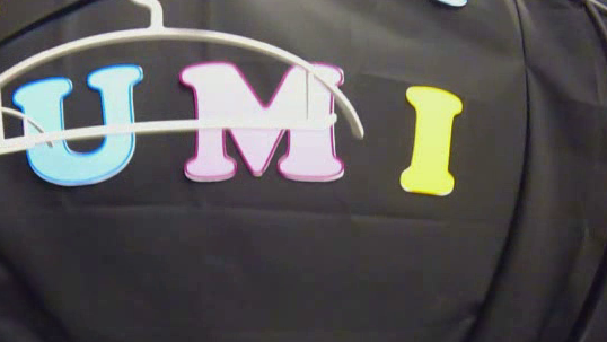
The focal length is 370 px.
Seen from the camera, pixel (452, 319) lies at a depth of 947 millimetres.
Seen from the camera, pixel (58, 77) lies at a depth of 675 millimetres.
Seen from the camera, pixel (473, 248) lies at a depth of 927 millimetres.
